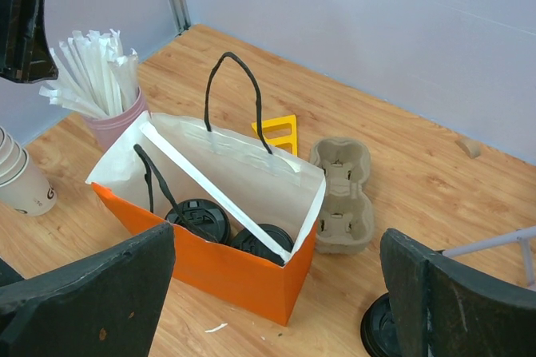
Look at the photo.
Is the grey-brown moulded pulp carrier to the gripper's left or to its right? right
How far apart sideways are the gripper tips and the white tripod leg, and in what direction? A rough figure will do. right 306 mm
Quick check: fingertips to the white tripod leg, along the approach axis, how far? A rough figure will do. ~152 mm
